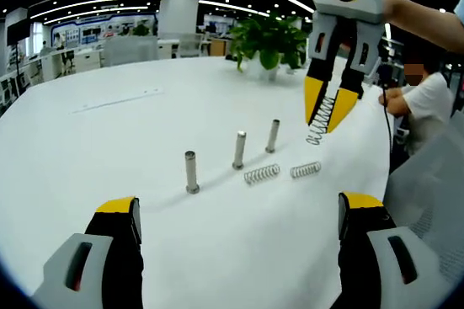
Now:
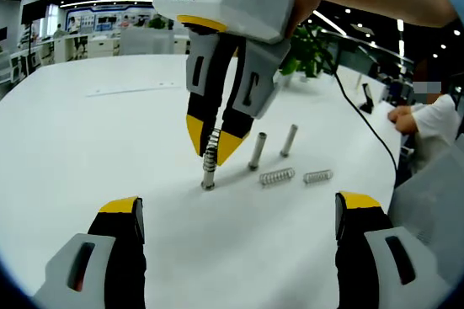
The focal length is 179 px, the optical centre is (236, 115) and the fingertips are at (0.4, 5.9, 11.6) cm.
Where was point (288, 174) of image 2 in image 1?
[273, 171]
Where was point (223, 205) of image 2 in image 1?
[210, 206]
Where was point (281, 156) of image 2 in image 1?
[266, 152]
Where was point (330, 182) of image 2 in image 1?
[319, 174]
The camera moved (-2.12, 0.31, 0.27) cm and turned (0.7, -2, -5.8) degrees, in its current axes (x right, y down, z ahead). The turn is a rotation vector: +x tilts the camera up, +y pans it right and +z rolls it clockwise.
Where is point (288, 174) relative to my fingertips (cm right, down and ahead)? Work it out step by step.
Same point in image 1: (273, 171)
Lens distortion: too large to triangulate
Depth ≈ 24.7 cm
Right of the camera ≈ 7.7 cm
Down from the camera ≈ 8.8 cm
From the fingertips = (right, down, depth) − fingertips = (7.7, 8.8, 24.7) − (0.4, 5.9, 11.6) = (7.3, 2.9, 13.1) cm
If I closed now, would that point be between the fingertips? no
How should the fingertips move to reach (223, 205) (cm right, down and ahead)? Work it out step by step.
Same point in image 1: (210, 206)
Lens distortion: too large to triangulate
Depth ≈ 19.0 cm
Right of the camera ≈ -1.5 cm
Down from the camera ≈ 10.5 cm
From the fingertips = (right, down, depth) − fingertips = (-1.5, 10.5, 19.0) − (0.4, 5.9, 11.6) = (-1.9, 4.6, 7.4) cm
If I closed now, would that point be between the fingertips? no
